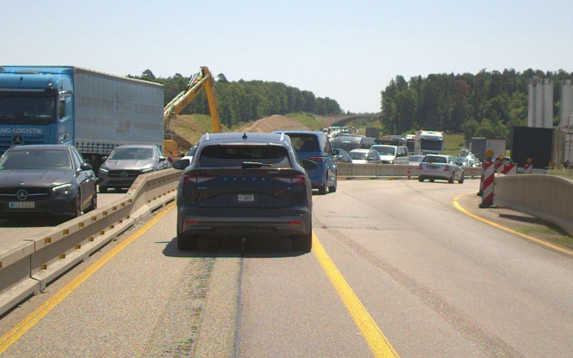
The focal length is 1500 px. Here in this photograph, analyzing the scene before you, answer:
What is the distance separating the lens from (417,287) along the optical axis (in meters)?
15.6

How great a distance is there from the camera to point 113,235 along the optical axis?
21014 millimetres

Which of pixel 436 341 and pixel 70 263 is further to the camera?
pixel 70 263

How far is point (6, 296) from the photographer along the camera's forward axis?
12232 millimetres

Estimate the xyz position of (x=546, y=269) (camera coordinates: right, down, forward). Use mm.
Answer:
(3212, 1113, 18561)

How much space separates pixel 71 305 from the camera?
13543 mm

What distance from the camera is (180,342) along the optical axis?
11098mm

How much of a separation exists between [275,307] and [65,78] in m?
35.2

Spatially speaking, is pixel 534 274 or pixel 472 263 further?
pixel 472 263

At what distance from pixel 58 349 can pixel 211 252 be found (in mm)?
8976

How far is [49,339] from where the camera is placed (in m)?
11.3

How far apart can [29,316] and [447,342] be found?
12.0ft

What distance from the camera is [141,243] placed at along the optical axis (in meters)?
21.5

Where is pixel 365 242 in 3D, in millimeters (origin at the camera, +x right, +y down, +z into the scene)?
(1184, 938, 22435)

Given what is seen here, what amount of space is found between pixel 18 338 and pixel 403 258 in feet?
29.4

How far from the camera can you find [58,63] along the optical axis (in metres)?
50.2

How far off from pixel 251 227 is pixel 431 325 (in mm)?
6599

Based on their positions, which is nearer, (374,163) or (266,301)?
(266,301)

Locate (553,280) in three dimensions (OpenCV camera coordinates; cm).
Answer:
(300, 113, 1692)

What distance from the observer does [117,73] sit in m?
53.7

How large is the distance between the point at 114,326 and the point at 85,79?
125 ft

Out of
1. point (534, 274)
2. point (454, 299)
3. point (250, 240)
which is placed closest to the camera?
point (454, 299)

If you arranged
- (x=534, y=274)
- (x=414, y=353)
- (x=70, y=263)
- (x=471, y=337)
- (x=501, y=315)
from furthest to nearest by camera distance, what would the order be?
(x=534, y=274)
(x=70, y=263)
(x=501, y=315)
(x=471, y=337)
(x=414, y=353)
